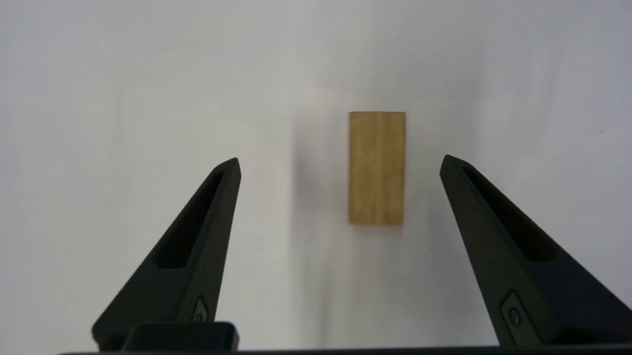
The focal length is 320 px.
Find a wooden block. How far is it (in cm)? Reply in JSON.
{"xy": [376, 127], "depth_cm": 15.6}
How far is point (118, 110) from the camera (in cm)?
19.8
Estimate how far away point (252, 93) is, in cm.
18.9
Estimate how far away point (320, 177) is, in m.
0.19
